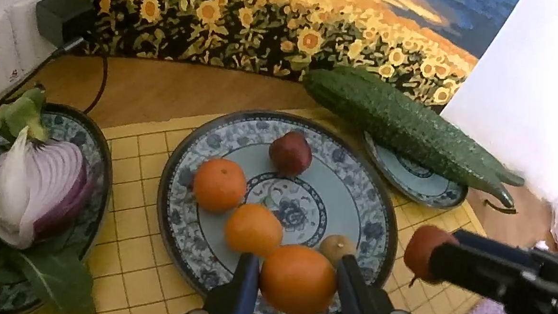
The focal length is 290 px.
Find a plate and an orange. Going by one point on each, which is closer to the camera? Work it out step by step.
Plate: at (414, 181), depth ~ 28.0 cm
Orange: at (253, 228), depth ~ 16.5 cm
Compare the depths: 16.5 < 28.0
Closer: orange
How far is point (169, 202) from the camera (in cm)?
17.4
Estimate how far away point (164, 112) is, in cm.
24.0
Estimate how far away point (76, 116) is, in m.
0.179
